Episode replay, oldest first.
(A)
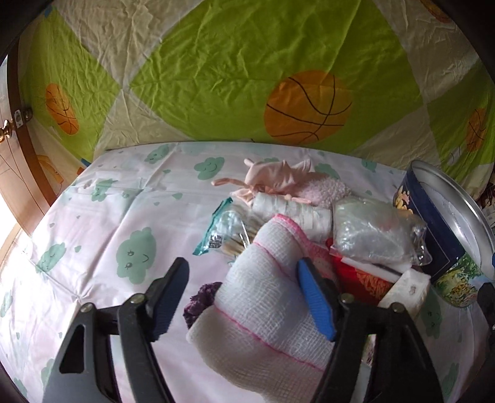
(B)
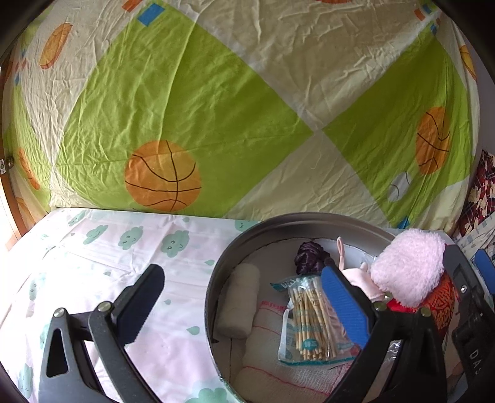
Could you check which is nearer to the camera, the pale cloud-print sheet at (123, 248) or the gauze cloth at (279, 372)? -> The gauze cloth
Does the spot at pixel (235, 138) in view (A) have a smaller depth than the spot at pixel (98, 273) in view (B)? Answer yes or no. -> No
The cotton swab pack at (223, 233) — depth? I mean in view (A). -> 0.157 m
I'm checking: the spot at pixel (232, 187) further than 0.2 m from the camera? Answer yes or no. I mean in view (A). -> Yes
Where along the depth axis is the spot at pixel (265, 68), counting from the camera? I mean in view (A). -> 0.214 m
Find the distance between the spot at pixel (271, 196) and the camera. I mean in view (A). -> 0.185 m
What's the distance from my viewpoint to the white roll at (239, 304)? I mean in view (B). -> 0.166 m
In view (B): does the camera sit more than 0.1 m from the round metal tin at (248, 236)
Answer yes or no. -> Yes
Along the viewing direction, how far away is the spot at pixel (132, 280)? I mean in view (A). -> 0.148 m
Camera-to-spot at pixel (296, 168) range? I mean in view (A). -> 0.203 m
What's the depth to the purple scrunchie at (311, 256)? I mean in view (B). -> 0.217 m
